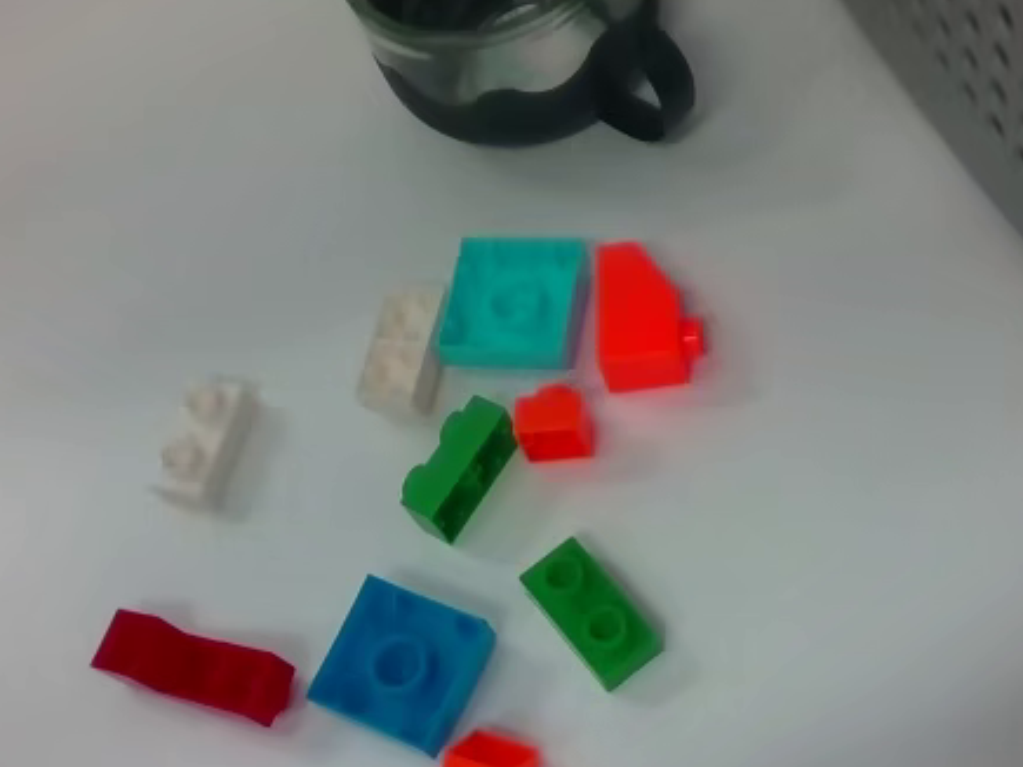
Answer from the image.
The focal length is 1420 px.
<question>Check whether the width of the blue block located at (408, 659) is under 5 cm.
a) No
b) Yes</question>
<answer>b)</answer>
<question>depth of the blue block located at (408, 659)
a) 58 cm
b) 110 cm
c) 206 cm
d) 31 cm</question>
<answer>d)</answer>
